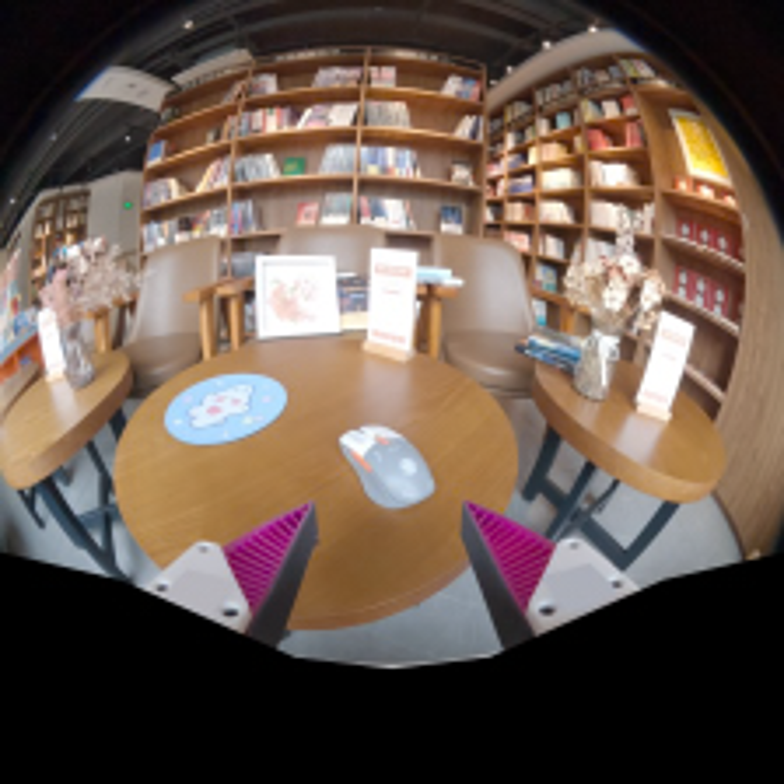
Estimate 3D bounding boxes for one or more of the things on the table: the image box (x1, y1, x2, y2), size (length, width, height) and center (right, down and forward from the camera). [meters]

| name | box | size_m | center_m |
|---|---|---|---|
| gray computer mouse | [340, 427, 434, 508] | [0.105, 0.055, 0.040] | [-0.008, 0.076, 0.312] |

